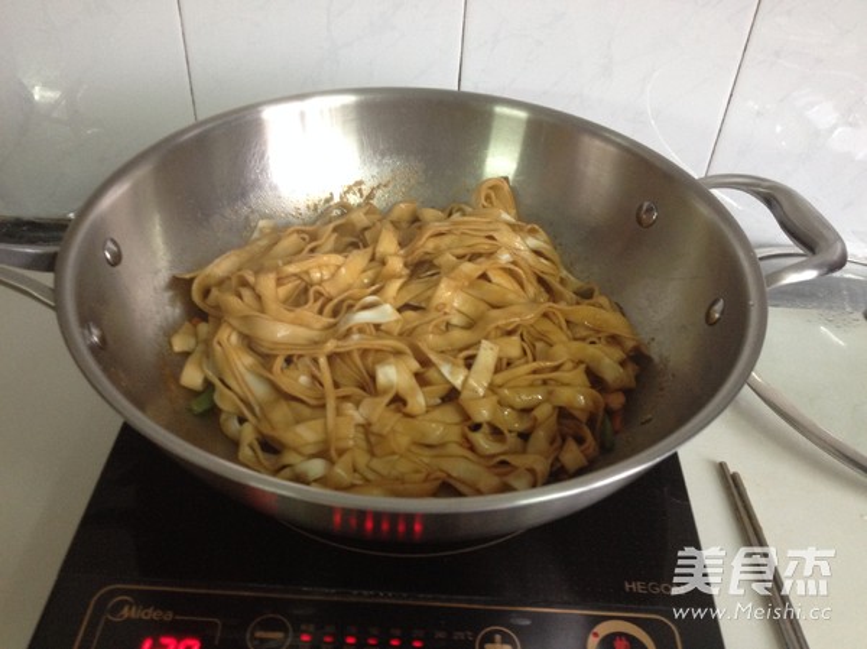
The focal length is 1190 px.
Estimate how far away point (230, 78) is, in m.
0.613
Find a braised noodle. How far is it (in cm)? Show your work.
Pixel: (411, 351)
Edges: (172, 338), (636, 364)
Apparent size = √((636 − 172)² + (364 − 338)²) = 465 px
True size ≈ 21.6 cm
Distance = focal length × true size / apparent size = 1190 × 21.6 / 465 = 55.3 cm
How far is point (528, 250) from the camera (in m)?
0.587
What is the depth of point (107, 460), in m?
0.517
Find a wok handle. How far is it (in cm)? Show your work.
Pixel: (792, 226)
Edges: (720, 174), (834, 271)
Apparent size = √((834 − 720)² + (271 − 174)²) = 150 px
True size ≈ 6.6 cm
Distance = focal length × true size / apparent size = 1190 × 6.6 / 150 = 52.4 cm
